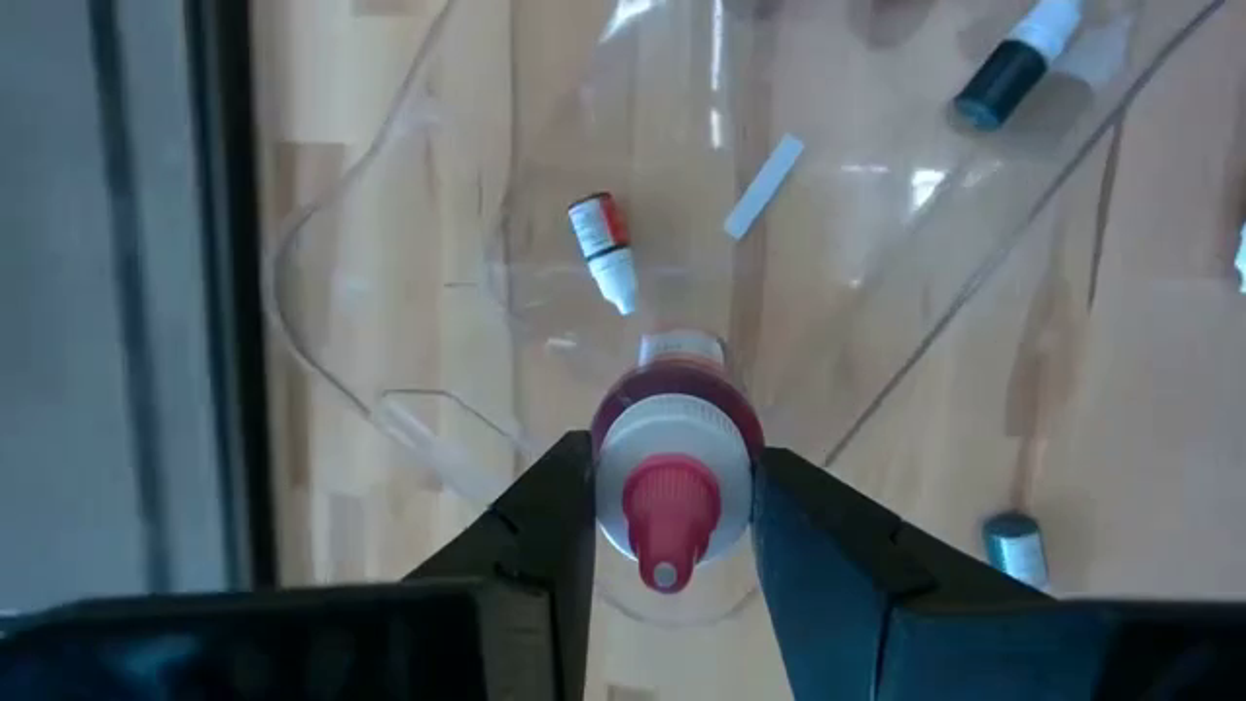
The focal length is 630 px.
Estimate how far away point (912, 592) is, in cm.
6.2
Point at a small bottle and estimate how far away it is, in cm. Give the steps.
Position in the image: (594, 217)
Edge pixels: (586, 197), (632, 312)
Apparent size = √((632 − 586)² + (312 − 197)²) = 124 px
Real size ≈ 4.9 cm
Depth = focal length × real size ÷ apparent size = 630 × 4.9 ÷ 124 = 24.9 cm
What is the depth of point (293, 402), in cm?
31.9
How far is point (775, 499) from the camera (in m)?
0.094
